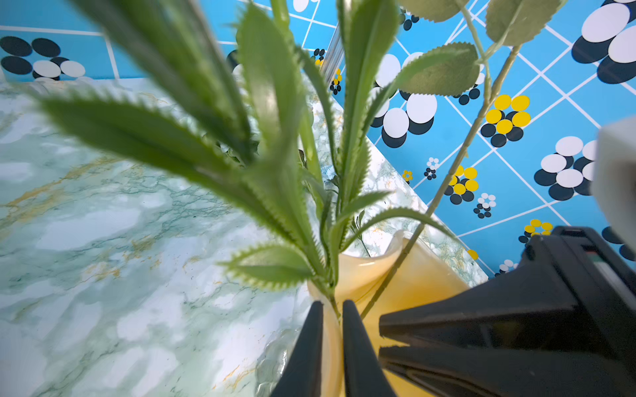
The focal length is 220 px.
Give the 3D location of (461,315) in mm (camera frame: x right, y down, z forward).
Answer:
(59, 54, 99)

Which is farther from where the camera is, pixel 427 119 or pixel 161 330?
pixel 427 119

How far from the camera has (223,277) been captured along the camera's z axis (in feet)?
0.954

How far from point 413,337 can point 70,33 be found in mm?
532

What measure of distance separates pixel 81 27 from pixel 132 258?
12.61 inches

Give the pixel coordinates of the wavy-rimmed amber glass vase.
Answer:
(412, 275)

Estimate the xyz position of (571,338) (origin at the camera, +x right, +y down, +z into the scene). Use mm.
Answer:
(101, 60, 92)

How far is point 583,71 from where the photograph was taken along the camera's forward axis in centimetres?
38.2

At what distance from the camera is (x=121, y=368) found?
0.214m

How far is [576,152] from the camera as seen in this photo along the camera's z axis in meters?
0.419

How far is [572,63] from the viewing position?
0.387 metres

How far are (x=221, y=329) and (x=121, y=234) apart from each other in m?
0.162

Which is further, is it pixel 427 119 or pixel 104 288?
pixel 427 119

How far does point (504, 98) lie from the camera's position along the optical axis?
0.462 metres

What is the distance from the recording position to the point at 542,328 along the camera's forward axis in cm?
9.4

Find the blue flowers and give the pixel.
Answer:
(329, 173)

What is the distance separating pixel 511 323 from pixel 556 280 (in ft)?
0.085

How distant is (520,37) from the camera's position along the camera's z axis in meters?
0.119

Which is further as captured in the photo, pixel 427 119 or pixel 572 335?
pixel 427 119
